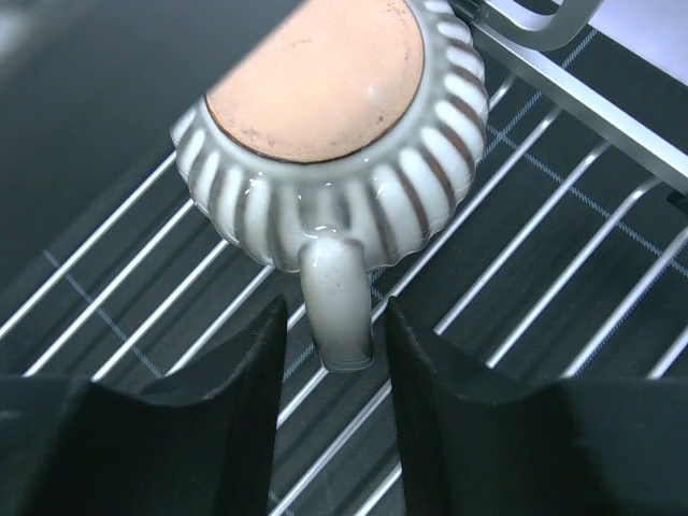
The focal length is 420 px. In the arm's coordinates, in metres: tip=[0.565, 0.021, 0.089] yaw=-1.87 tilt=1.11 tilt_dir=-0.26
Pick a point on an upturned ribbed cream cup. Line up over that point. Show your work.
Upturned ribbed cream cup: pixel (324, 139)
Spot straight below the gripper: (335, 312)
Offset right in the picture ~ 0.002 m
Offset up in the picture ~ 0.033 m
Picture right, in the arm's axes = (cos(yaw), sin(yaw)) = (cos(-1.87), sin(-1.87)) = (-0.295, -0.956)
Picture up, in the arm's axes = (-sin(yaw), cos(yaw)) = (0.956, -0.295)
Move = offset right * picture right + offset up * picture up = 0.002 * (-0.295, -0.956) + 0.033 * (0.956, -0.295) = (0.031, -0.012) m
New position = tip + move = (0.565, 0.021) + (0.031, -0.012) = (0.596, 0.009) m
Distance to move = sqrt(0.031**2 + (-0.012)**2) = 0.033 m
Lined up to begin with (within 0.02 m)? 0.033 >= 0.02, so no
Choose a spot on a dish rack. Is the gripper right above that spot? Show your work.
Dish rack: pixel (579, 103)
Spot straight below the gripper: (335, 312)
Offset right in the picture ~ 0.096 m
Offset up in the picture ~ 0.082 m
Picture right, in the arm's axes = (cos(yaw), sin(yaw)) = (cos(-1.87), sin(-1.87)) = (-0.295, -0.956)
Picture up, in the arm's axes = (-sin(yaw), cos(yaw)) = (0.956, -0.295)
Move = offset right * picture right + offset up * picture up = 0.096 * (-0.295, -0.956) + 0.082 * (0.956, -0.295) = (0.050, -0.116) m
New position = tip + move = (0.565, 0.021) + (0.050, -0.116) = (0.615, -0.095) m
Distance to move = sqrt(0.050**2 + (-0.116)**2) = 0.126 m
Lined up (within 0.02 m)? 0.126 >= 0.02, so no
